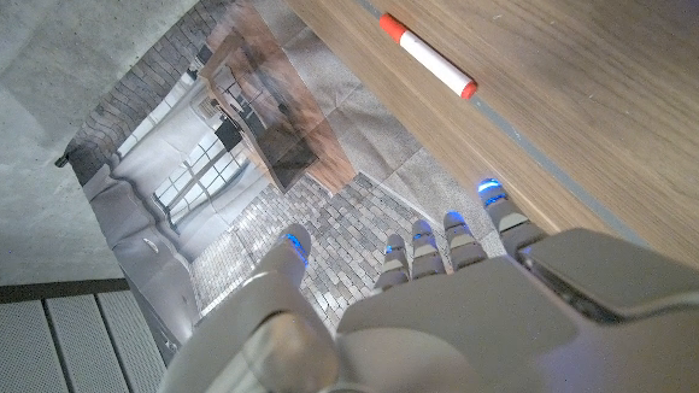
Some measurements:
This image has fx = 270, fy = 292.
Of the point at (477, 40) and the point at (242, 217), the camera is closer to the point at (477, 40).
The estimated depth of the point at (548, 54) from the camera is 187 mm.
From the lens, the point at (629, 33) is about 140 mm away.
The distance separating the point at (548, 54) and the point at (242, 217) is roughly 664 mm.
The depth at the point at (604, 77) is 166 mm.
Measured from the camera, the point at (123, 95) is 869 mm away.
